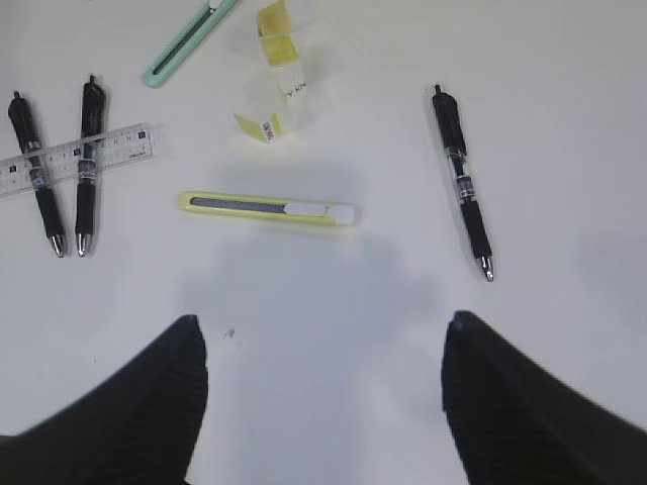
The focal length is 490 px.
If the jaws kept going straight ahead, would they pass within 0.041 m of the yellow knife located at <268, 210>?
no

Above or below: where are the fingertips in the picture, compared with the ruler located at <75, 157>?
In the picture, the fingertips are below the ruler located at <75, 157>.

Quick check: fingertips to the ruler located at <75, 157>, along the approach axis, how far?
Moving straight along its axis, the tool tip reaches the level of the ruler located at <75, 157> after 26.3 cm.

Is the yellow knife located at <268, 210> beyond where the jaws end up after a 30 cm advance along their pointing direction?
no

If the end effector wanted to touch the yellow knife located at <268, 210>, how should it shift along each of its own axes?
Measured from the fingertips in the end effector's frame, the yellow knife located at <268, 210> lies 3.3 cm left, 6.2 cm down and 22.1 cm forward.

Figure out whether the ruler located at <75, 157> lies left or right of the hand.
To center on the ruler located at <75, 157>, the arm must translate left.

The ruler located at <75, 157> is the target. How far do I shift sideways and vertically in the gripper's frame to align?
Aligning the claw with the ruler located at <75, 157> in gripper coordinates takes 17.7 cm left and 3.5 cm down.

